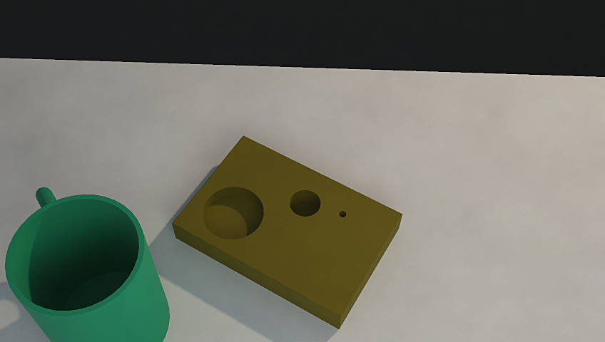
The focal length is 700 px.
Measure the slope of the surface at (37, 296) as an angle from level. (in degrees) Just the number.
90
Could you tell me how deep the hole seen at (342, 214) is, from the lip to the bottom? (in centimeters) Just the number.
0.5
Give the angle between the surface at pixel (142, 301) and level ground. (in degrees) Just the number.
90
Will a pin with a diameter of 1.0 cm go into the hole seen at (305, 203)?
Yes
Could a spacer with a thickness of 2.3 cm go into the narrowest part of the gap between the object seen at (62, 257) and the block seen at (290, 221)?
Yes
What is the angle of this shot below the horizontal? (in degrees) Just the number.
56
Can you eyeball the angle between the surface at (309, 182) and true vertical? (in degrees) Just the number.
90
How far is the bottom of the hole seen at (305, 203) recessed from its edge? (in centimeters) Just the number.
1.5
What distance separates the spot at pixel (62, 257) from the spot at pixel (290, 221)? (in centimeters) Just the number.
15.1
